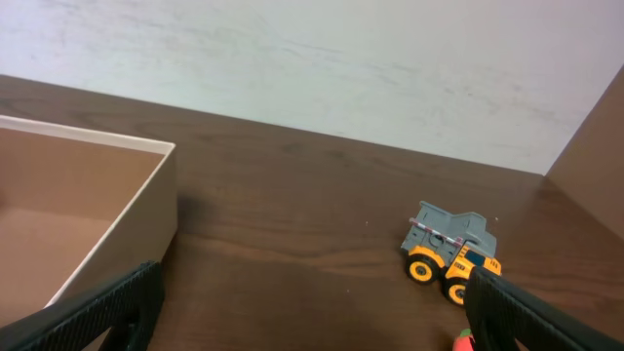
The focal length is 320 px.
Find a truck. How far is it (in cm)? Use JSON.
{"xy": [449, 244], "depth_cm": 31.0}
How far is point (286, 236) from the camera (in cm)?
35.9
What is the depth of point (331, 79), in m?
0.56
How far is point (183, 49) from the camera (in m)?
0.54
